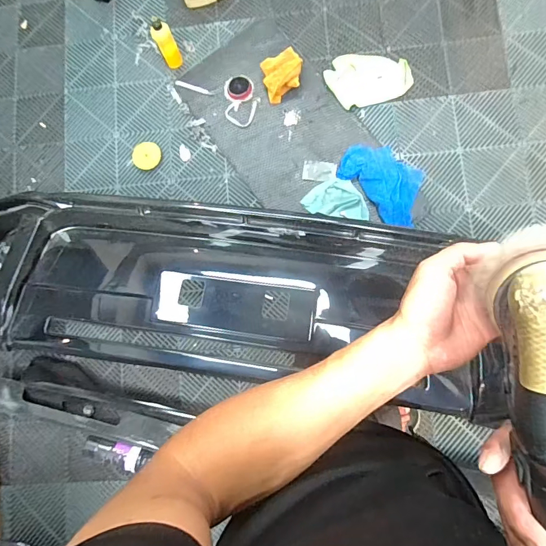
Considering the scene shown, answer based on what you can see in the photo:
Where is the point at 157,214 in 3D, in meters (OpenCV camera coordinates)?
(-0.265, -0.134, 0.920)

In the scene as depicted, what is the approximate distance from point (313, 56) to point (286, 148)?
341 millimetres

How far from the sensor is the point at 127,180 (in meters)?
1.386

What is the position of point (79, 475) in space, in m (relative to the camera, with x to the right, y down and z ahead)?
(-0.612, 0.637, 1.288)

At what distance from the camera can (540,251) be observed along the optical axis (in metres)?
0.316

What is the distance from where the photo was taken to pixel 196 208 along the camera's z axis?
898mm

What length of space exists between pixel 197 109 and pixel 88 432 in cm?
111.5

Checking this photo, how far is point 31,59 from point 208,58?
2.048 feet

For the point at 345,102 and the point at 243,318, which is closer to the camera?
the point at 243,318

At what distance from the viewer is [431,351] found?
34.0 centimetres

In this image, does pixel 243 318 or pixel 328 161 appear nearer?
pixel 243 318

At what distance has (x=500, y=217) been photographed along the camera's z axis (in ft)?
4.333

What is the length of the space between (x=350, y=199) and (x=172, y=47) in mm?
791

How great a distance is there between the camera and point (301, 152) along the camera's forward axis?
4.506ft

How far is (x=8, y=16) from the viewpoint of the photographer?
1.439 metres

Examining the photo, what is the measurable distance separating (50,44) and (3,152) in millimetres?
418

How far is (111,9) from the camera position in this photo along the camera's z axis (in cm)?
143.1

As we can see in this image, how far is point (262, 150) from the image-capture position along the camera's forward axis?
1374 mm

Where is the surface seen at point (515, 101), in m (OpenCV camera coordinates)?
(0.799, -0.568, 1.344)

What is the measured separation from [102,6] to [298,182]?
3.159ft
